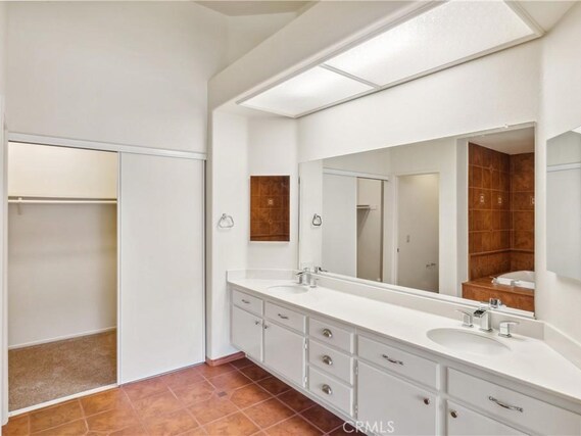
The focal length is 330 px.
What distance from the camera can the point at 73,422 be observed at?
7.89 ft

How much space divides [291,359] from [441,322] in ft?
3.78

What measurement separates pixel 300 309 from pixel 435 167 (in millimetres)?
1395

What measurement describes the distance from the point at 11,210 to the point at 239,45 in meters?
2.99

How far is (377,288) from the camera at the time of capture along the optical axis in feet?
8.30

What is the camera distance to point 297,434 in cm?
221

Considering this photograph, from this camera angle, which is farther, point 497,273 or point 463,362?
point 497,273

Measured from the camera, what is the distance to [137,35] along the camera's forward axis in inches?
116

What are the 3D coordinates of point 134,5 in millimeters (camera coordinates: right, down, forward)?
(-1364, -1859, 2925)

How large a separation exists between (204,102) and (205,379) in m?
2.63

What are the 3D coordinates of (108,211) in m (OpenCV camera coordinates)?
(-2.24, -0.08, 4.13)

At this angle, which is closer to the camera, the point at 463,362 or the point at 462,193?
the point at 463,362

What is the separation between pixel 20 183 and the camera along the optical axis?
3656mm

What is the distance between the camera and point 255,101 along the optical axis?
297 cm

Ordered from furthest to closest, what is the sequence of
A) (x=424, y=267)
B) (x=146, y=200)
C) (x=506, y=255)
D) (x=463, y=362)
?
(x=146, y=200) > (x=424, y=267) > (x=506, y=255) > (x=463, y=362)

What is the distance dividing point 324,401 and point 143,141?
2.59m

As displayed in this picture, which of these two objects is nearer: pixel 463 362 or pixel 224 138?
pixel 463 362

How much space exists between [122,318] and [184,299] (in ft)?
1.79

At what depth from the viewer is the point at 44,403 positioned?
2.61 metres

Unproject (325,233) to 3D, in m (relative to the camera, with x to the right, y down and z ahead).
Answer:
(0.33, 0.15, 3.13)

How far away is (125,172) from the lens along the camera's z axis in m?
2.91

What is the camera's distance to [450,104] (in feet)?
6.85

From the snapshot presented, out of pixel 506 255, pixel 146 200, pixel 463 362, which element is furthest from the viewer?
pixel 146 200
